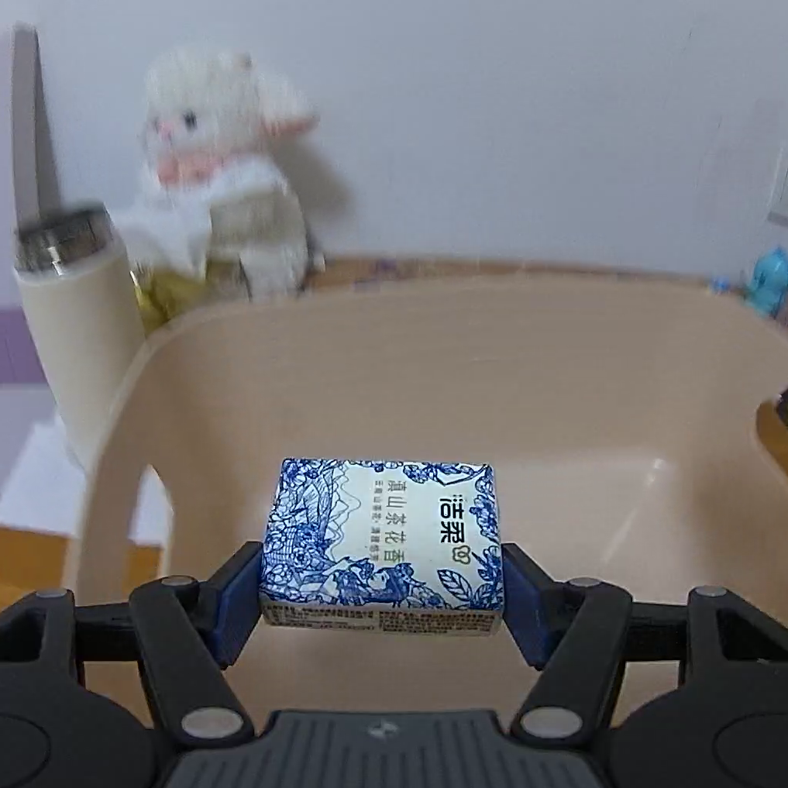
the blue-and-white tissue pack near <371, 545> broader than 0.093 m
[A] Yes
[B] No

B

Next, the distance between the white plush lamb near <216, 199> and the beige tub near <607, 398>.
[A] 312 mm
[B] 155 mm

A

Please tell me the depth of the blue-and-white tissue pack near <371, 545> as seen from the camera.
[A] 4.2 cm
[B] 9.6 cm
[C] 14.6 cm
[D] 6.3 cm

C

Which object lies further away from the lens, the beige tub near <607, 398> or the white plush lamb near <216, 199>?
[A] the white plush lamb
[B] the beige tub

A

